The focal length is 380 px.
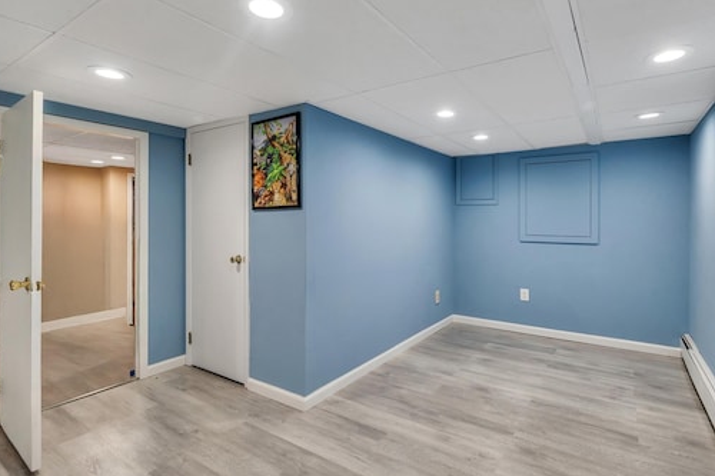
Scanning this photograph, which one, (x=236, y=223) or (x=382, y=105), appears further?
(x=236, y=223)

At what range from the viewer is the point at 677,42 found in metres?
1.57

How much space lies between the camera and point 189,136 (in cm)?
359

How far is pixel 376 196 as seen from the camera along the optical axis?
346 centimetres

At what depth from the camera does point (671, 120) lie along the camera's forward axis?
2872 millimetres

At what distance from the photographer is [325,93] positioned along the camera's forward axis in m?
2.48

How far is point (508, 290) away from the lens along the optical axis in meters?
4.47

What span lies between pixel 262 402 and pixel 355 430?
2.70 ft

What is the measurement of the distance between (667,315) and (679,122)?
73.8 inches

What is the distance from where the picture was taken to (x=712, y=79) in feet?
6.48

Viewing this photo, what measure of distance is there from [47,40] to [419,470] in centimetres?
277

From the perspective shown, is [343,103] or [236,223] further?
[236,223]

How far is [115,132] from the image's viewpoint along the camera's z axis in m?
3.22

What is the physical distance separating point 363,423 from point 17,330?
6.78ft

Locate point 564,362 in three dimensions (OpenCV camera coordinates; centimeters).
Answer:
(196, 117, 345)

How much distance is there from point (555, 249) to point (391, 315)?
206 centimetres

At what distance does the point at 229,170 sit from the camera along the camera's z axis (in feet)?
10.9

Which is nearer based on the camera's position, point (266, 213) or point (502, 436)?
point (502, 436)

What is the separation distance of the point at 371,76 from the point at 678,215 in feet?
11.1

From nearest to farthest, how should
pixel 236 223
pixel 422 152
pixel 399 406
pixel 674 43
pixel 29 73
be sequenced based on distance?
pixel 674 43 < pixel 29 73 < pixel 399 406 < pixel 236 223 < pixel 422 152

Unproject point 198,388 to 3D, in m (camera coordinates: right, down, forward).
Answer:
(-1.25, 1.19, 3.25)

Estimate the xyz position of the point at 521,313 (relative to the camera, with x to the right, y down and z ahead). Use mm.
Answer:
(1963, 897, 4392)

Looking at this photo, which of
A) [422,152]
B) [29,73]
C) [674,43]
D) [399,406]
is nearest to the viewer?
[674,43]
